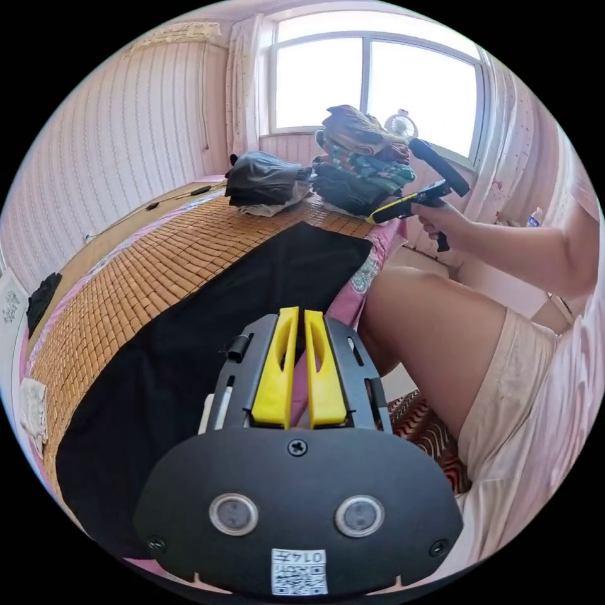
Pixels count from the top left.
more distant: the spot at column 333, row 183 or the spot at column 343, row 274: The spot at column 333, row 183
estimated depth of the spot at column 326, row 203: 739 millimetres
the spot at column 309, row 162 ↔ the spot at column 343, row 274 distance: 1844 millimetres
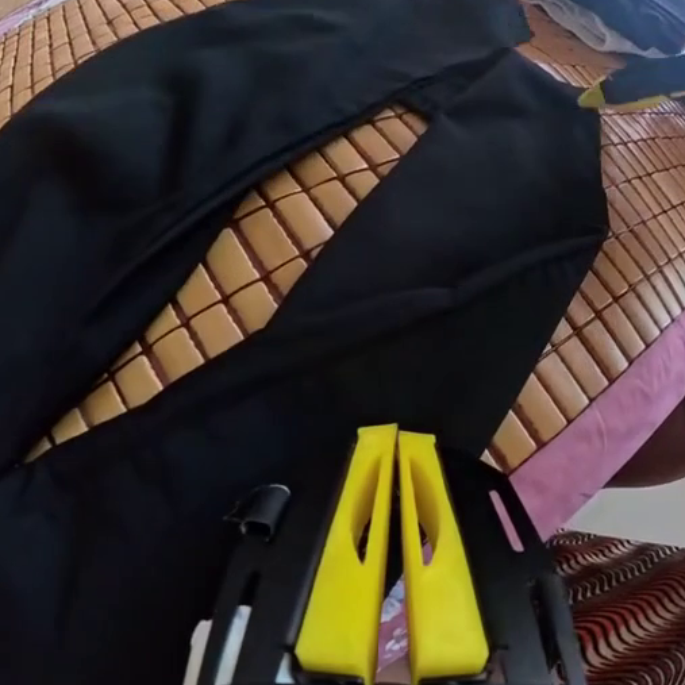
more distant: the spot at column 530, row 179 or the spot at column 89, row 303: The spot at column 530, row 179
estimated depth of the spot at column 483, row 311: 239 millimetres
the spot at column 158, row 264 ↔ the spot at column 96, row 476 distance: 132 millimetres
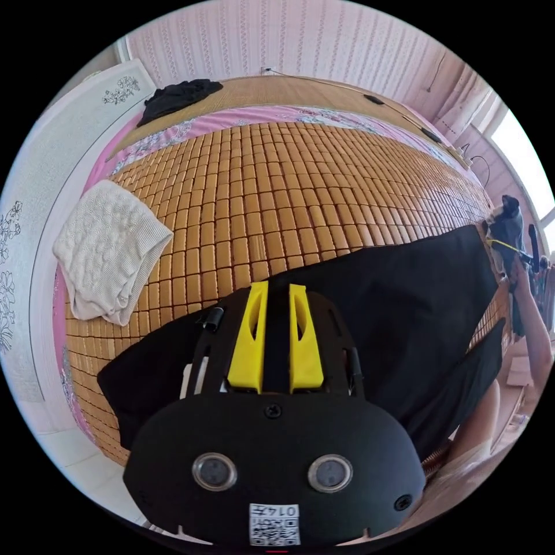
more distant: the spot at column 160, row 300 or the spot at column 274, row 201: The spot at column 274, row 201
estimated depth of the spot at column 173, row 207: 253 millimetres
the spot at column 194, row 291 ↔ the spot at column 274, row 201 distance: 198 millimetres
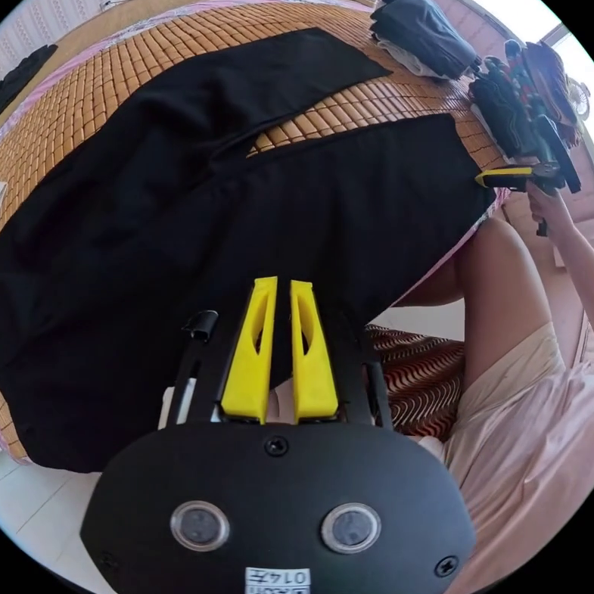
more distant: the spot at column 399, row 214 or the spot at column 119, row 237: The spot at column 399, row 214
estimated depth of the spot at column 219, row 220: 242 millimetres
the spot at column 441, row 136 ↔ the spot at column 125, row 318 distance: 680 millimetres
